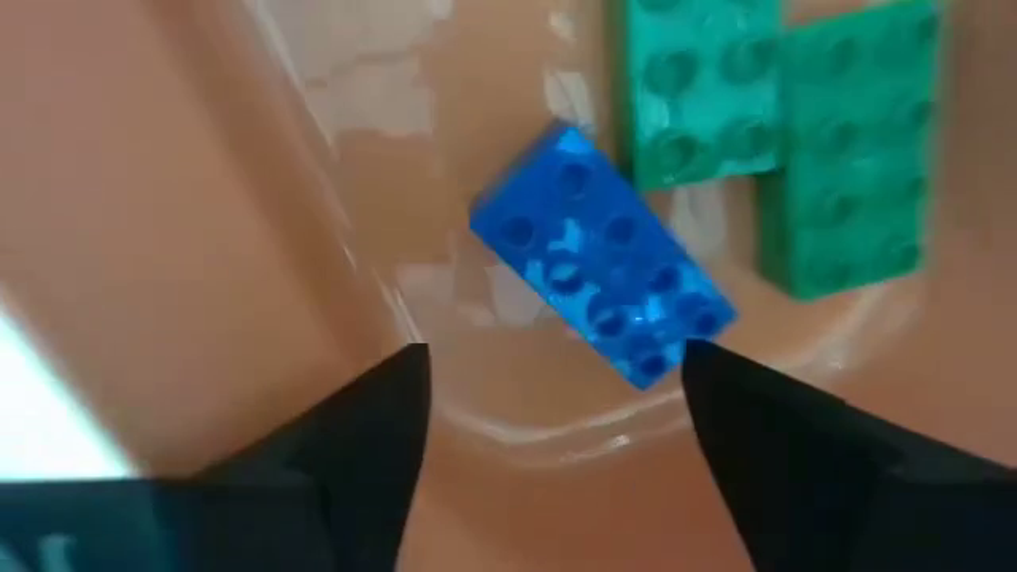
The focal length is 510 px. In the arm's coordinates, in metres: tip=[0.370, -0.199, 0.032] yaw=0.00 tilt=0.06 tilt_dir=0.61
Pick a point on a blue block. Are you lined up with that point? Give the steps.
Blue block: pixel (563, 220)
Spot straight below the gripper: (538, 306)
Error right in the image ≈ 0.003 m
Error up in the image ≈ 0.028 m
Image right, in the arm's axes = (cos(yaw), sin(yaw)) = (cos(0.00), sin(0.00)) = (1.000, 0.000)
Image up, in the arm's axes = (-sin(yaw), cos(yaw)) = (0.000, 1.000)
Move = error right · image right + error up · image up = 0.003 · (1.000, 0.000) + 0.028 · (0.000, 1.000) = (0.003, 0.028) m
Target = tip + move = (0.370, -0.199) + (0.003, 0.028) = (0.373, -0.171) m
Length of the move = √(0.003² + 0.028²) = 0.028 m
Lined up (within 0.02 m)? 0.028 ≥ 0.02, so no
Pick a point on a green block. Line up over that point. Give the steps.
Green block: pixel (696, 89)
Spot straight below the gripper: (538, 306)
Error right in the image ≈ 0.035 m
Error up in the image ≈ 0.058 m
Image right, in the arm's axes = (cos(yaw), sin(yaw)) = (cos(0.00), sin(0.00)) = (1.000, 0.000)
Image up, in the arm's axes = (-sin(yaw), cos(yaw)) = (0.000, 1.000)
Move = error right · image right + error up · image up = 0.035 · (1.000, 0.000) + 0.058 · (0.000, 1.000) = (0.035, 0.058) m
Target = tip + move = (0.370, -0.199) + (0.035, 0.058) = (0.405, -0.141) m
Length of the move = √(0.035² + 0.058²) = 0.068 m
Already lined up (within 0.02 m)? 0.068 ≥ 0.02, so no
